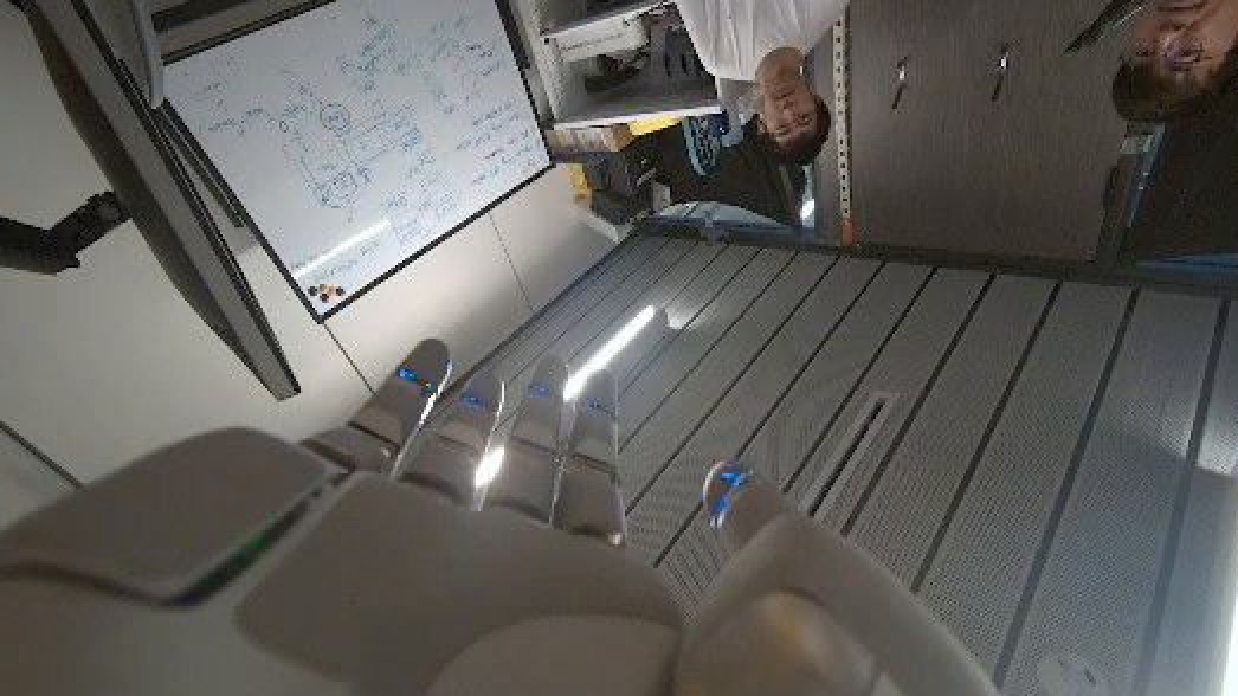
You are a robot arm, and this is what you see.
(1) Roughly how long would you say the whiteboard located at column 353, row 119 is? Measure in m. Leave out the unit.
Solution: 1.10
